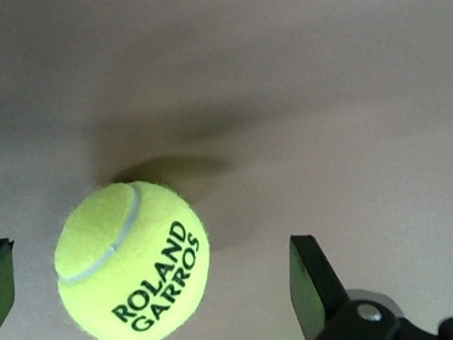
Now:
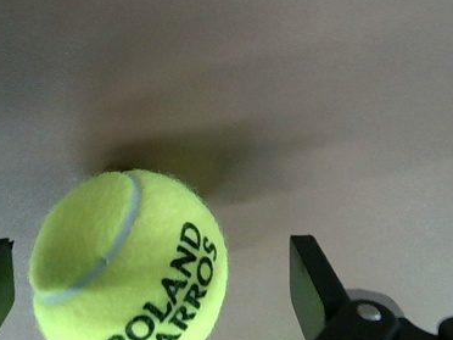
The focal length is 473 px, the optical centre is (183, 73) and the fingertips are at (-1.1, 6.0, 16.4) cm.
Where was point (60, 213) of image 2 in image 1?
[78, 214]
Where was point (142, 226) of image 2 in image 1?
[140, 224]
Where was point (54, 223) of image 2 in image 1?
[73, 222]
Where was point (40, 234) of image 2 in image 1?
[63, 230]
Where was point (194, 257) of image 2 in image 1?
[180, 247]
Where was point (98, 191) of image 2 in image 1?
[107, 198]
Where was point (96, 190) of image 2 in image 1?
[106, 197]
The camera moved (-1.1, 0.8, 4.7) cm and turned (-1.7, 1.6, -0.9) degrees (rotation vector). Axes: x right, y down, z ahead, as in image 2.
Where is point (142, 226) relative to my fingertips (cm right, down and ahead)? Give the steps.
In image 1: (140, 224)
Lens distortion: small
Without the rotation = (140, 224) rotated by (1.7, -1.6, 0.9) degrees = (125, 208)
Shift in y = 208 - 226 = -18 px
Pixels from centre = 208 - 73 = 135 px
Depth = (focal length × move down - pixels from centre × move ahead) / shift = (473 × 0.8 - 135 × 4.7) / (-18) = (378.4 - 634.5) / (-18) = -256.1 / (-18) = 14.2 cm
Right of the camera = (x - centre x) × depth / focal length = (142 - 183) × 14.2 / 473 = -1.2 cm
Down from the camera = (y - centre y) × depth / focal length = (226 - 73) × 14.2 / 473 = 4.6 cm
From the fingertips = (right, down, depth) - fingertips = (-1.2, 4.6, 14.2) - (-1.1, 6.0, 16.4) = (-0.1, -1.4, -2.2) cm
Between the fingers? maybe
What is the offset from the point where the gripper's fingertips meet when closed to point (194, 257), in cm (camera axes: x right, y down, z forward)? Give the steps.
In image 1: (180, 247)
Lens distortion: small
Without the rotation = (180, 247) rotated by (1.7, -1.6, 0.9) degrees = (164, 231)
Shift in x = 164 - 194 = -30 px
Pixels from centre = 164 - 183 = -19 px
Depth = (focal length × move right - pixels from centre × move ahead) / shift = (473 × (-1.1) - (-19) × 4.7) / (-30) = (-520.3 - (-89.3)) / (-30) = -431 / (-30) = 14.4 cm
Right of the camera = (x - centre x) × depth / focal length = (194 - 183) × 14.4 / 473 = 0.3 cm
Down from the camera = (y - centre y) × depth / focal length = (257 - 73) × 14.4 / 473 = 5.6 cm
From the fingertips = (right, down, depth) - fingertips = (0.3, 5.6, 14.4) - (-1.1, 6.0, 16.4) = (1.4, -0.4, -2.0) cm
Between the fingers? yes
